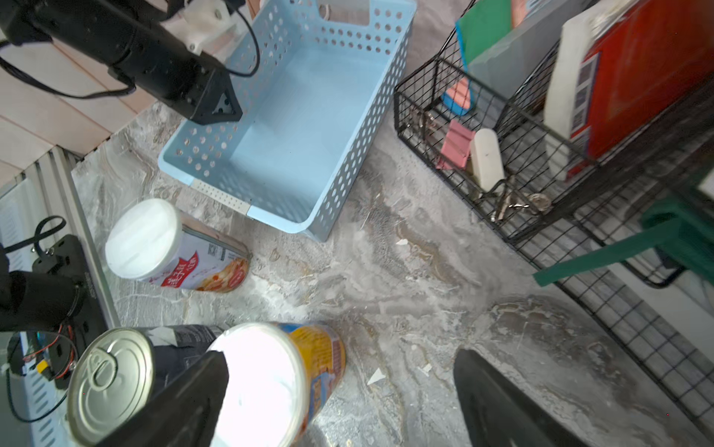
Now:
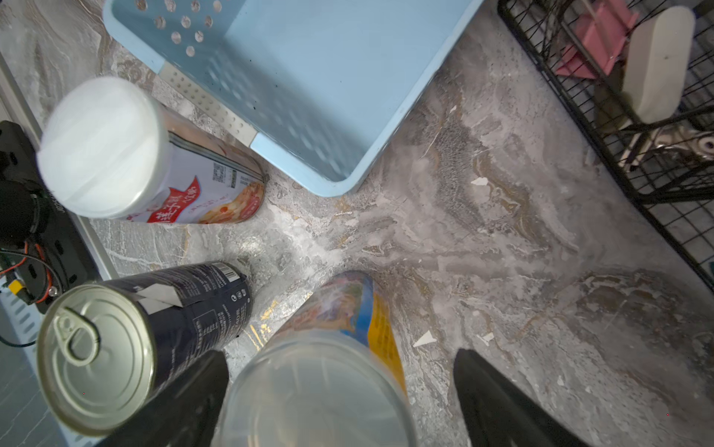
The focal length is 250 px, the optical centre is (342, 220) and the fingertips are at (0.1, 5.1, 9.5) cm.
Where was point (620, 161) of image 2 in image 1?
[492, 217]
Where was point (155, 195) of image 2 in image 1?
[170, 261]
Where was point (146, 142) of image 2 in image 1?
[169, 230]
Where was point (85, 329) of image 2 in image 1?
[108, 361]
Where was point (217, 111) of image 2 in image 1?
[226, 198]
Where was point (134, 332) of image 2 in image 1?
[142, 360]
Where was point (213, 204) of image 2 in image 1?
[207, 272]
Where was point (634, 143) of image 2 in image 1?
[498, 205]
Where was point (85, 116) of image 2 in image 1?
[137, 221]
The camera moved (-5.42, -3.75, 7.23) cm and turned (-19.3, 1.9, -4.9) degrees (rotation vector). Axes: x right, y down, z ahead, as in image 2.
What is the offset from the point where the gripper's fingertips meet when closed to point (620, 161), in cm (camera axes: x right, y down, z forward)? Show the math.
In image 1: (492, 217)
Lens distortion: small
With the camera's turn undone = (492, 217) rotated by (19.3, -1.9, 4.9) degrees = (492, 144)
Disparity in x = 492 − 620 = -128 px
Pixels from centre = 492 − 342 = 150 px
Depth = (focal length × move right − pixels from centre × move ahead) / disparity = (250 × (-5.42) − 150 × 7.23) / (-128) = (-1355 − 1084.5) / (-128) = -2439.5 / (-128) = 19.1 cm
Right of the camera ≈ 21.4 cm
Down from the camera ≈ -4.2 cm
Offset = (right, down, depth) − fingertips = (21.4, -4.2, 19.1) − (0.1, 5.1, 9.5) = (21.3, -9.3, 9.6) cm
Is that point where the fingertips would close? no
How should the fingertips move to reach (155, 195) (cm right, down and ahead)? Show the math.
In image 1: (170, 261)
Lens distortion: small, but non-square pixels can throw off triangulation
Depth ≈ 13.1 cm
Right of the camera = (x − centre x) × depth / focal length = (155 − 342) × 13.1 / 250 = -9.8 cm
Down from the camera = (y − centre y) × depth / focal length = (195 − 220) × 13.1 / 250 = -1.3 cm
Offset = (right, down, depth) − fingertips = (-9.8, -1.3, 13.1) − (0.1, 5.1, 9.5) = (-9.9, -6.4, 3.6) cm
Is that point where the fingertips would close? no
